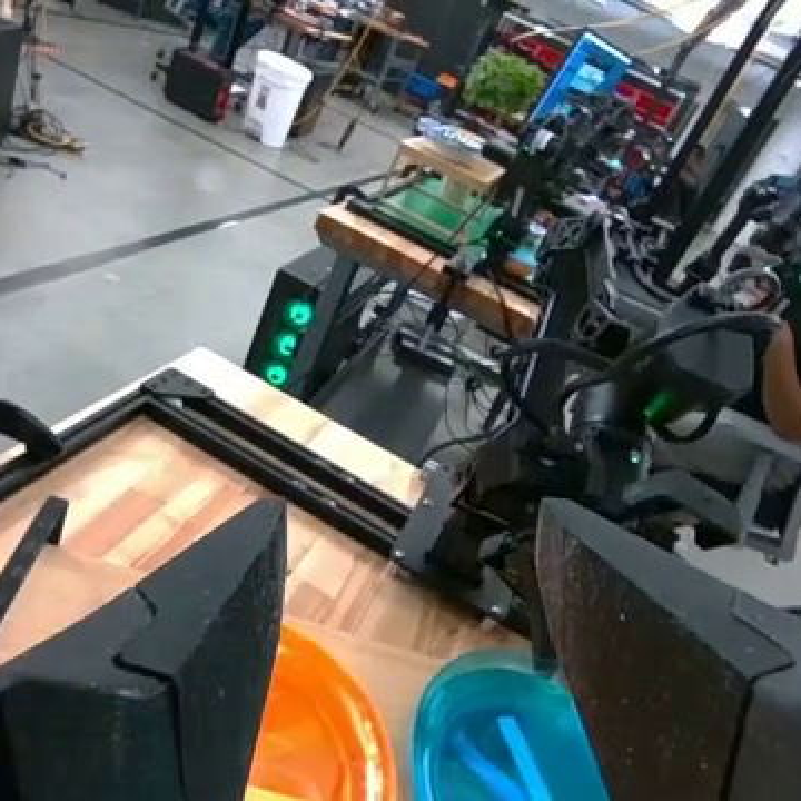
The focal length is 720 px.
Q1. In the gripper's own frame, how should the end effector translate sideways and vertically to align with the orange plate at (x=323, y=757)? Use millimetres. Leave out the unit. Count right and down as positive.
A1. [-26, 220]

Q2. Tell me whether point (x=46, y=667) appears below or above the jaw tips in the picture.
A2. below

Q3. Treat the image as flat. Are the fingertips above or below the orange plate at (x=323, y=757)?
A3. above

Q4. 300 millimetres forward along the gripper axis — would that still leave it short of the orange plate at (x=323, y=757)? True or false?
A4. false

